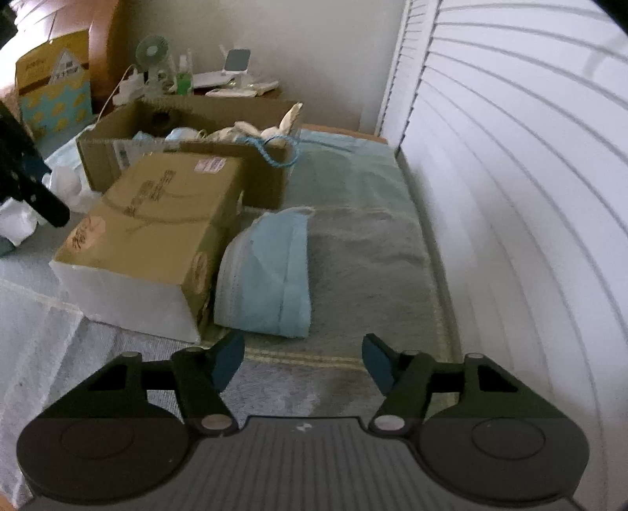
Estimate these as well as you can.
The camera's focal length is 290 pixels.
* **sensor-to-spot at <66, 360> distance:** 0.142 metres.
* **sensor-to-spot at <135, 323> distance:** 0.156 metres.
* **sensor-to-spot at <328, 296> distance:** 0.199 metres.
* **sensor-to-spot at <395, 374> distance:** 0.090 metres.
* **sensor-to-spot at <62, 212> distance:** 0.160 metres.
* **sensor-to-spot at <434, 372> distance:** 0.080 metres.
